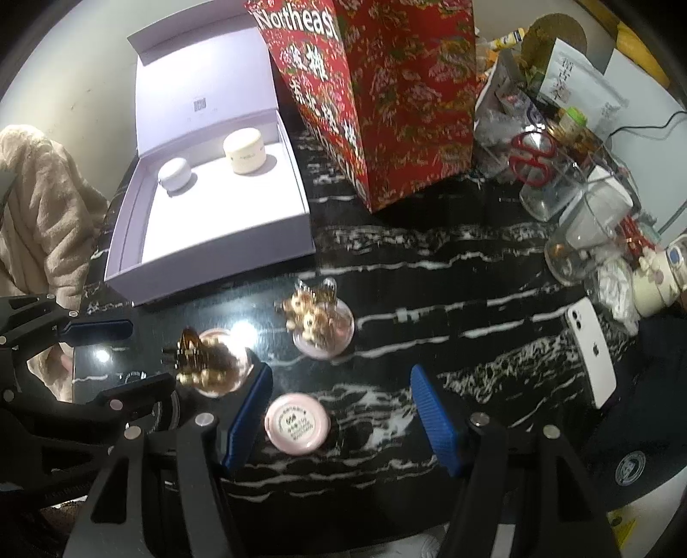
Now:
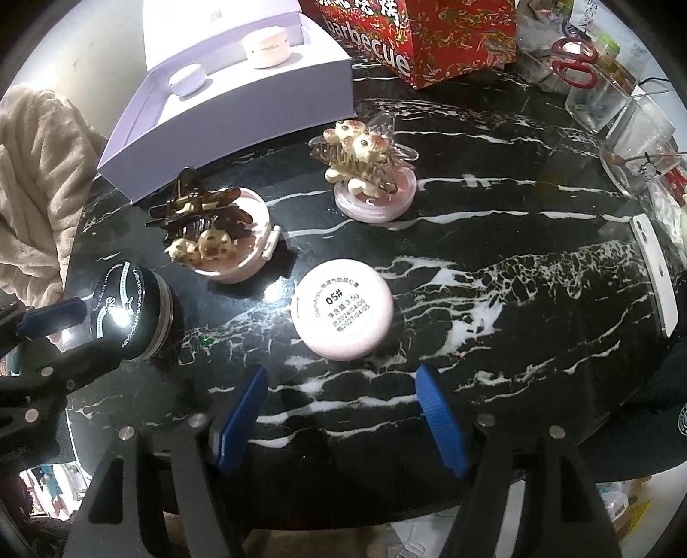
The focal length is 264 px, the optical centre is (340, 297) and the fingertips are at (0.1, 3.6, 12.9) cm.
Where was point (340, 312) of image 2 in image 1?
[294, 428]
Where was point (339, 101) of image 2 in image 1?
[300, 243]
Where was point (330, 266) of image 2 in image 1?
[288, 398]
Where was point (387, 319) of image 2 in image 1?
[324, 433]
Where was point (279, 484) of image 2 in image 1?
[260, 525]
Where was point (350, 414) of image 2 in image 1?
[304, 484]
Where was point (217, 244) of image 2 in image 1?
[214, 380]
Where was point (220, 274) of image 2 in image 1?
[216, 394]
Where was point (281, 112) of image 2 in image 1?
[254, 253]
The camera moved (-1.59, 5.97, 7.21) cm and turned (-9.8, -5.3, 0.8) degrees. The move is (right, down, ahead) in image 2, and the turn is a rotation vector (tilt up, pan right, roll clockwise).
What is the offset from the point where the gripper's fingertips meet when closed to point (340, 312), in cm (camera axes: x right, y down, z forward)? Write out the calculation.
Match in image 1: (294, 428)
Lens distortion: too large to triangulate
Estimated depth: about 12.2 cm
Right of the camera = (x - centre x) * depth / focal length = (340 - 340) * 12.2 / 264 = 0.0 cm
Down from the camera = (y - centre y) * depth / focal length = (312 - 297) * 12.2 / 264 = 0.7 cm
Offset = (right, down, depth) - fingertips = (0.0, 0.7, 12.2) - (0.1, 3.6, 12.9) = (-0.1, -2.9, -0.7) cm
Between the fingers? no
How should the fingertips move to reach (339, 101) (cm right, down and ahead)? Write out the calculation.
Match in image 1: (300, 243)
Lens distortion: too large to triangulate
Estimated depth: about 16.4 cm
Right of the camera: about -0.1 cm
Down from the camera: about -15.2 cm
Offset = (right, down, depth) - fingertips = (-0.1, -15.2, 16.4) - (0.1, 3.6, 12.9) = (-0.2, -18.8, 3.5) cm
Between the fingers? no
